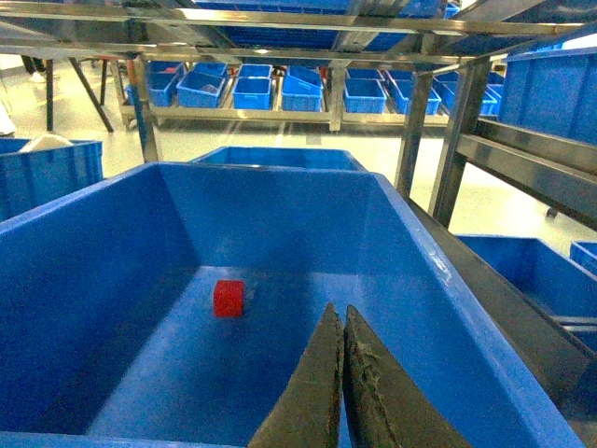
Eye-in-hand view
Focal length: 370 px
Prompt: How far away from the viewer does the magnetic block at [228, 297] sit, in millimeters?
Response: Maybe 471 mm.

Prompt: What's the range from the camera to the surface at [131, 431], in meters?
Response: Estimated at 0.325 m.

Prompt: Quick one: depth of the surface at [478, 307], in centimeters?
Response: Around 21.3 cm.

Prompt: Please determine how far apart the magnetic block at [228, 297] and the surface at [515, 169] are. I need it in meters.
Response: Just about 0.534 m.

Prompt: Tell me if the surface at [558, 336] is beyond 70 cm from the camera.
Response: No.

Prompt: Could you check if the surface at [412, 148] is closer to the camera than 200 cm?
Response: Yes.

